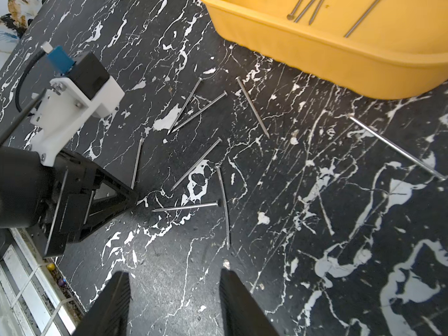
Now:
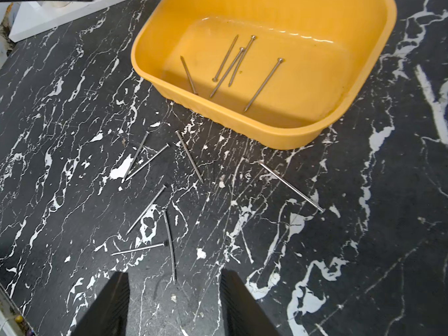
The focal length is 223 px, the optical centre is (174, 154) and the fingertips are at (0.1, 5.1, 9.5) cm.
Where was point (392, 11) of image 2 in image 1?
out of view
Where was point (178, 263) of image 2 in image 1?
[233, 227]
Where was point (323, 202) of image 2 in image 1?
[443, 168]
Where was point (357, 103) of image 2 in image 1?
out of view
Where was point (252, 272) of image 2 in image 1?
[332, 245]
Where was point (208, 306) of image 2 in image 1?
[270, 278]
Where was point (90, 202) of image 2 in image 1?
[130, 153]
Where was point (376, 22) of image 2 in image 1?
out of view
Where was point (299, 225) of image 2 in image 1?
[403, 194]
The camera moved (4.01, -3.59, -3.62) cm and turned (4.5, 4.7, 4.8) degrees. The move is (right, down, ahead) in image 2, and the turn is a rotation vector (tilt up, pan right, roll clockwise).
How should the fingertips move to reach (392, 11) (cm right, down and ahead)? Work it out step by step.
Match in image 1: out of view, so can't triangulate
Depth by eye ≈ 18.3 cm
Right of the camera ≈ 18.0 cm
Down from the camera ≈ -11.0 cm
Offset = (right, down, depth) - fingertips = (18.0, -11.0, 18.3) - (0.1, 5.1, 9.5) = (17.9, -16.1, 8.8) cm
Between the fingers? no
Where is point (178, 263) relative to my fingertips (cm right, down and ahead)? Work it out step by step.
Match in image 1: (233, 227)
Lens distortion: small
Corrected for the turn = (233, 227) rotated by (-4.5, -4.7, -4.8) degrees = (222, 241)
Parallax in x = 222 - 178 = 44 px
Pixels from centre = 222 - 174 = 48 px
Depth = (focal length × move right - pixels from centre × move ahead) / parallax = (223 × 4.01 - 48 × (-3.62)) / 44 = (894.23 - (-173.76)) / 44 = 1067.99 / 44 = 24.3 cm
Right of the camera ≈ 0.5 cm
Down from the camera ≈ 11.1 cm
Offset = (right, down, depth) - fingertips = (0.5, 11.1, 24.3) - (0.1, 5.1, 9.5) = (0.4, 6.0, 14.8) cm
Between the fingers? no
